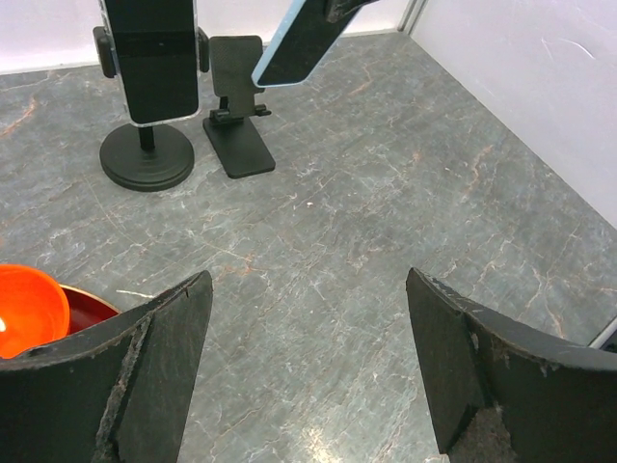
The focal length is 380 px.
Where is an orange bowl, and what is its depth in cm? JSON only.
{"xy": [35, 313], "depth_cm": 33.2}
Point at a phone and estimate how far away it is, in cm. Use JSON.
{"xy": [303, 39], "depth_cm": 38.9}
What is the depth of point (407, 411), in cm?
39.3
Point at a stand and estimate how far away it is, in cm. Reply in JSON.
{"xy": [243, 153], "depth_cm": 52.6}
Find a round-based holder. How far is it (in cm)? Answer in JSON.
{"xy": [148, 158], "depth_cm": 46.8}
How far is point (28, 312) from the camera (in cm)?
33.2
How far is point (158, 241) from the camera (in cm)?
42.8
